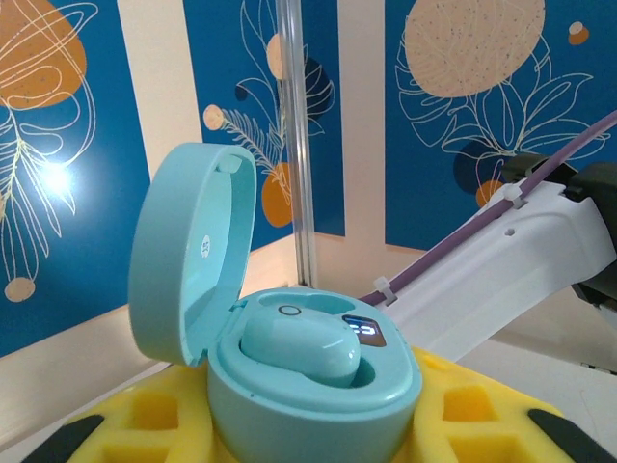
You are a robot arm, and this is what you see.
Suppose the image were accidentally flipped left-to-right. On which side of centre would the lid at (210, 231) then be, right or left?
Right.
Is it false or true that the light blue earbud at (311, 342) lies on the side of the lid at (210, 231) opposite the left?
True.
